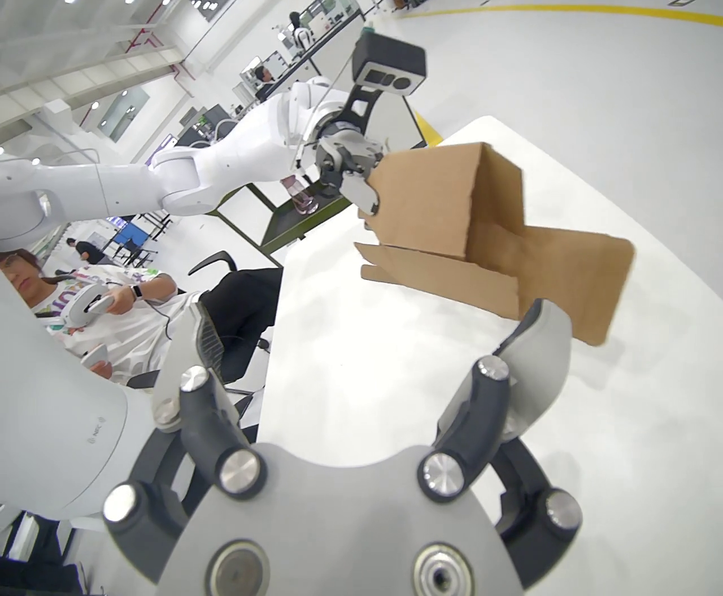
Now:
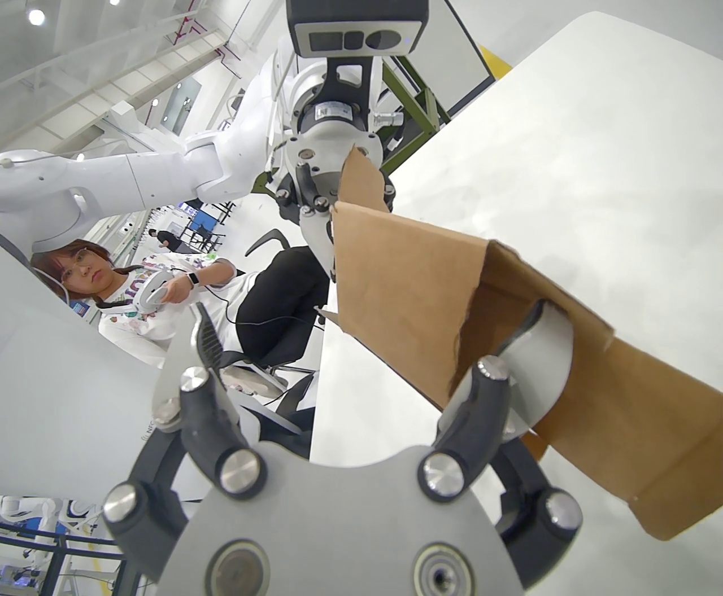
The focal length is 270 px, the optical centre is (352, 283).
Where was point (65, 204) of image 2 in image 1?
[29, 205]
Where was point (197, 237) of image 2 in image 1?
[124, 251]
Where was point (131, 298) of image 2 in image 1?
[59, 310]
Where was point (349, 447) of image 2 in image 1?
[294, 441]
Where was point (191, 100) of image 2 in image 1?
[136, 110]
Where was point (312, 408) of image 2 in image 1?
[254, 426]
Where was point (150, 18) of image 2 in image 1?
[105, 23]
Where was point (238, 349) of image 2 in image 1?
hidden
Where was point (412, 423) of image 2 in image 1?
[348, 411]
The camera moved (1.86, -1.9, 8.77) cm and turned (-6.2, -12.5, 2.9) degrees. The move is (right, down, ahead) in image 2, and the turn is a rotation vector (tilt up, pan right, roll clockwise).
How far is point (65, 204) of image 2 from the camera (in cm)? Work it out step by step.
Match in image 1: (29, 205)
Lens distortion: too large to triangulate
Estimated depth ≈ 37.4 cm
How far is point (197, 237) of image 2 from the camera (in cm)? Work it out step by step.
Match in image 1: (124, 251)
Lens distortion: too large to triangulate
Estimated depth ≈ 451.0 cm
